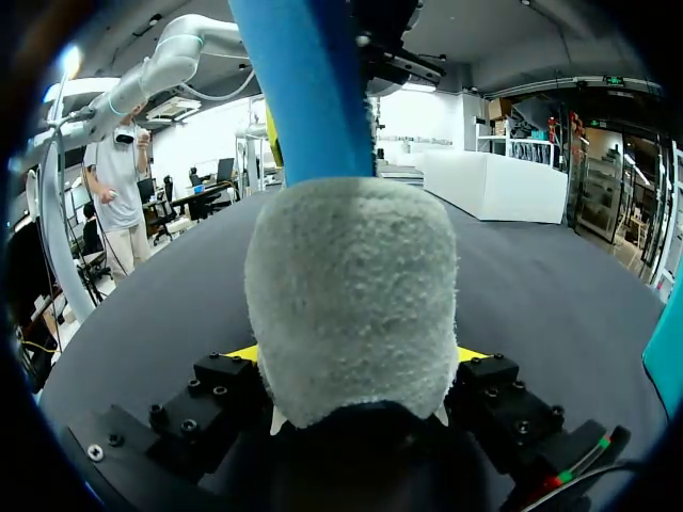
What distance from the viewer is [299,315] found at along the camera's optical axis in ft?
0.176

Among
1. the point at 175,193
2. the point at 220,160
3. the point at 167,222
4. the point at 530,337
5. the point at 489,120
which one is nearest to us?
the point at 530,337

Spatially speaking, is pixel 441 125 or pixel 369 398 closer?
pixel 369 398

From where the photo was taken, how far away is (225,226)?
429 millimetres

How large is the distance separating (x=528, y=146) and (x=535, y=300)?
3794mm

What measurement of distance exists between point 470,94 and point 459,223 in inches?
210.53

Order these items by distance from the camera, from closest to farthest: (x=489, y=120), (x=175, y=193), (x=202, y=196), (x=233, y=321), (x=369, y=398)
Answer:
(x=369, y=398)
(x=233, y=321)
(x=202, y=196)
(x=489, y=120)
(x=175, y=193)

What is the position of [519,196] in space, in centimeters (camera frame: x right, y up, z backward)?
(35.1, 14.3, -38.0)

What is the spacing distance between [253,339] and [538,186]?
0.585m

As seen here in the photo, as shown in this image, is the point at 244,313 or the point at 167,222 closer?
the point at 244,313

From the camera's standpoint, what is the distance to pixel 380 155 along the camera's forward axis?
3.544 meters

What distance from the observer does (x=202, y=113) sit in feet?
11.070

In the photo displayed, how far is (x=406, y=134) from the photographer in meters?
4.034

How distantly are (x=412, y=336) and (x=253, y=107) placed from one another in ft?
7.945

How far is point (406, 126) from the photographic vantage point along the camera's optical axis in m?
3.978

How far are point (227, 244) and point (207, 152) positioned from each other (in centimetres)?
537.7

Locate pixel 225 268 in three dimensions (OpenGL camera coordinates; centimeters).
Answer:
(-17.1, -0.7, -25.5)

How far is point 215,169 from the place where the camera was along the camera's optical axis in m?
4.029

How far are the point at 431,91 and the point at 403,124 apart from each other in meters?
1.110

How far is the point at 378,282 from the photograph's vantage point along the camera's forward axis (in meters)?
0.052

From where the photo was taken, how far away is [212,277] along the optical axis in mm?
234

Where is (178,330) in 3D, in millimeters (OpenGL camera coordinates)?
(-164, -62, -150)
